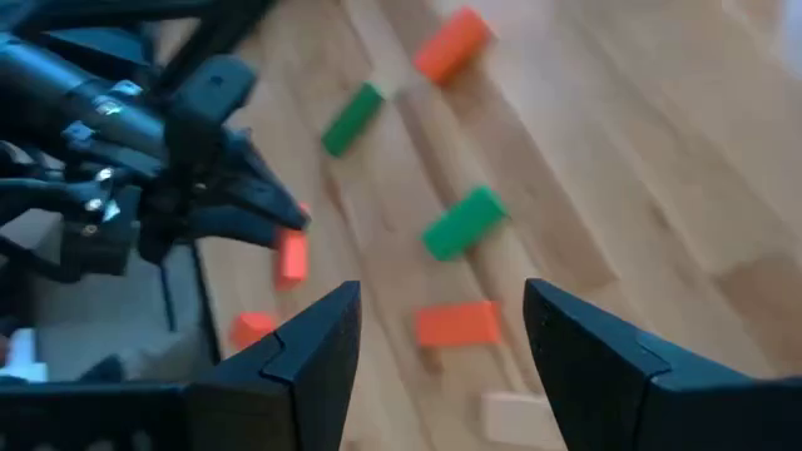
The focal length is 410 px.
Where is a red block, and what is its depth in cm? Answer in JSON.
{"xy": [460, 325], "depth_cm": 30.0}
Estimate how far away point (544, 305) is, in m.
0.091
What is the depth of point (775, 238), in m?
0.224
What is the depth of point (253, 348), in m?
0.069
